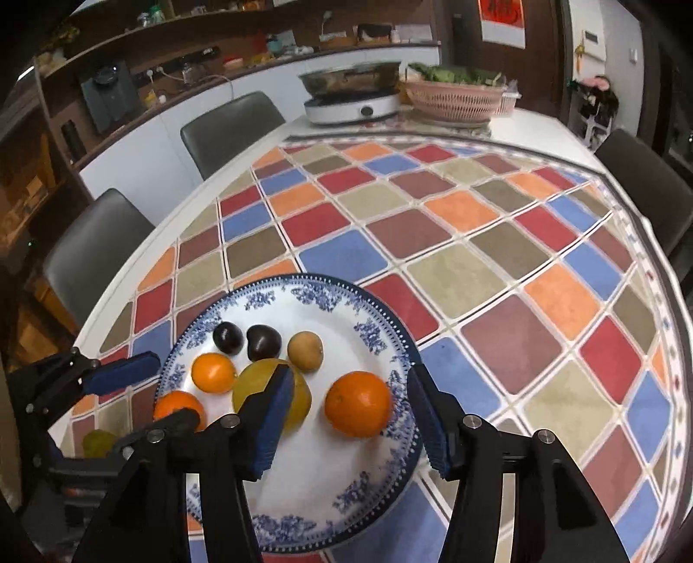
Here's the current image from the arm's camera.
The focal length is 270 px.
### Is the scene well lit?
Yes, the table is well lit, though parts of the background are darker.

### farther from camera: the plate at 381,342 or pixel 476,246?
pixel 476,246

### Distance of pixel 385,391 from camera < 10 centimetres?
no

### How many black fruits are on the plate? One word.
Two

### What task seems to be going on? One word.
Grasping

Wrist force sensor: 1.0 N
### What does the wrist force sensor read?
The wrist force sensor reads 1.0 N.

### Which of pixel 335,437 and pixel 368,137 is at the greater distance from the camera?
pixel 368,137

### Between pixel 172,254 and pixel 306,517, which is at greater depth?
pixel 172,254

